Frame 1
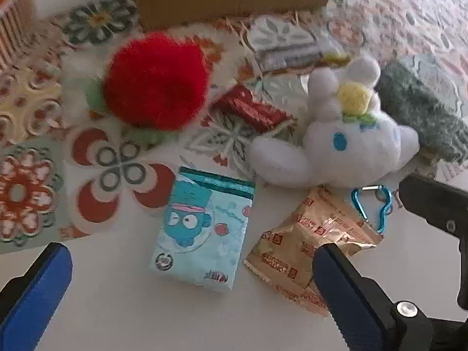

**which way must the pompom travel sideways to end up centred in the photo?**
Right.

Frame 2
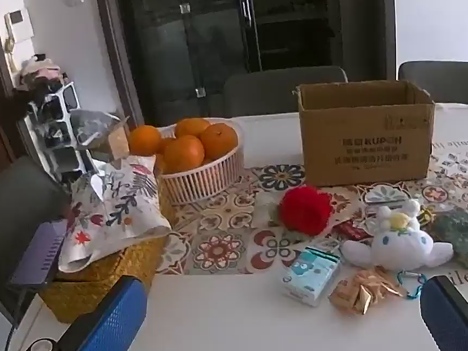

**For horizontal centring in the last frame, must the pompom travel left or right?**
Left.

